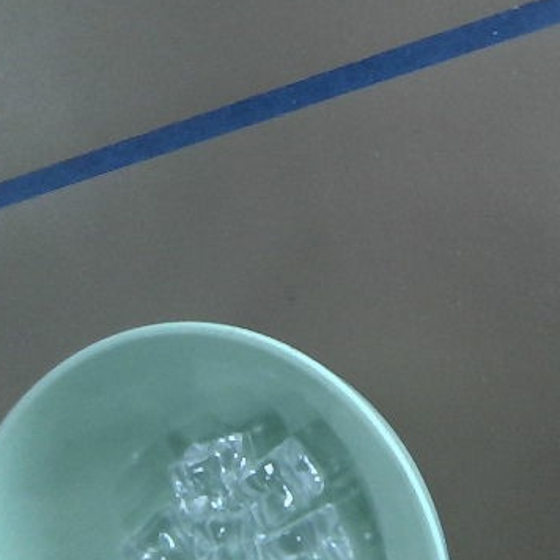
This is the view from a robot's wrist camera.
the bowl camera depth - 8.3 in.
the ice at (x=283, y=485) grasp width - 0.9 in.
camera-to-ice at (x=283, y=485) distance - 8.7 in.
